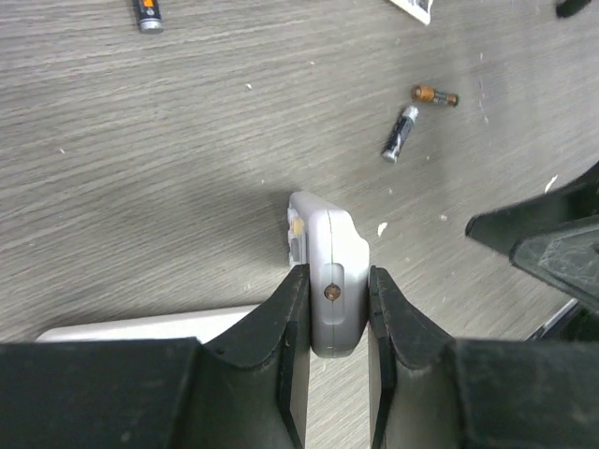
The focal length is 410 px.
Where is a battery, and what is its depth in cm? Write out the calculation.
Position in the image: (406, 121)
Edges: (387, 160), (413, 105)
Apparent size = sqrt((413 - 387)^2 + (160 - 105)^2) = 61 px
Physical size ≈ 4.4 cm
Distance = focal length * physical size / apparent size = 410 * 4.4 / 61 = 29.6 cm
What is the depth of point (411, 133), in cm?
29.8
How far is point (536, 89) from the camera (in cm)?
38.6
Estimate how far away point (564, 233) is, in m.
0.17
